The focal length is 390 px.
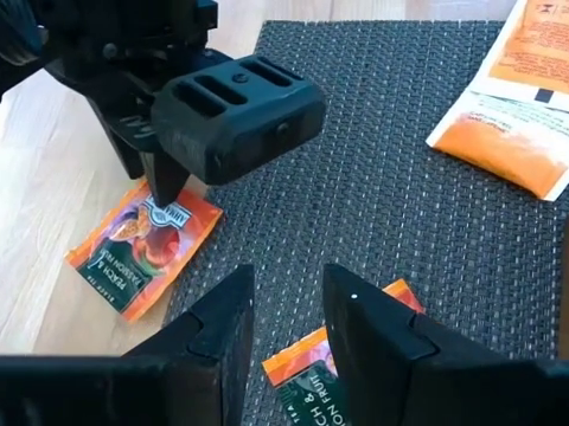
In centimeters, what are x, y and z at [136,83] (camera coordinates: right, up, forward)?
(-6.5, 5.7, 16.4)

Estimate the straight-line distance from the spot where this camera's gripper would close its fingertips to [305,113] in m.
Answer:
0.062

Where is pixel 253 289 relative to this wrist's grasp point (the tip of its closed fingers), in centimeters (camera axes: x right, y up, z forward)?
(-0.9, 0.3, -2.1)

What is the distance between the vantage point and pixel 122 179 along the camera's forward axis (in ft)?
0.769

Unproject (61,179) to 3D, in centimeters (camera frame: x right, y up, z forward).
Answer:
(-14.9, 2.3, 24.5)

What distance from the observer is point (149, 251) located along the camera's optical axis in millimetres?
209

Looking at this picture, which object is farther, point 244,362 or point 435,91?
point 435,91

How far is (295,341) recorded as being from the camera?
0.583 feet

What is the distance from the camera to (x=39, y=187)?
24.5cm

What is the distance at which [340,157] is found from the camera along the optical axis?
212 mm

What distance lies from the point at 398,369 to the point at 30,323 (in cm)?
22.0

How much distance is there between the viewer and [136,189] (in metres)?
0.228

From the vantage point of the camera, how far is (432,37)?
23.4cm

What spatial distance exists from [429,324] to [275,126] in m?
0.084

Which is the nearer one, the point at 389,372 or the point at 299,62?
the point at 389,372

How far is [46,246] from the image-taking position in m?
0.225

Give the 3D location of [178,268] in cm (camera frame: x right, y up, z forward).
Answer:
(-5.7, -3.0, 20.2)

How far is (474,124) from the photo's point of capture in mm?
199

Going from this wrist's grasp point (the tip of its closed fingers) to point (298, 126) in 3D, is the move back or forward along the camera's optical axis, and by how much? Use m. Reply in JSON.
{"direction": "forward", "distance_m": 0.029}

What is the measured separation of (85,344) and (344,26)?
0.245 m

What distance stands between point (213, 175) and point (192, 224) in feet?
0.272

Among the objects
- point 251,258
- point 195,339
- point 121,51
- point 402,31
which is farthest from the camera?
point 402,31

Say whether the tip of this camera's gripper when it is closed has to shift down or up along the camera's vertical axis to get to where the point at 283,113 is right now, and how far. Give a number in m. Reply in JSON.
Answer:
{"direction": "up", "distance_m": 0.055}

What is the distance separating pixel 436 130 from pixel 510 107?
0.115 ft

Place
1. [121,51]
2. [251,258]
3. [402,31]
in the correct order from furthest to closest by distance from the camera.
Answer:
1. [402,31]
2. [251,258]
3. [121,51]

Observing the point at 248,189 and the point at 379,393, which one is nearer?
the point at 379,393

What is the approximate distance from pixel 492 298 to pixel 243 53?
204mm
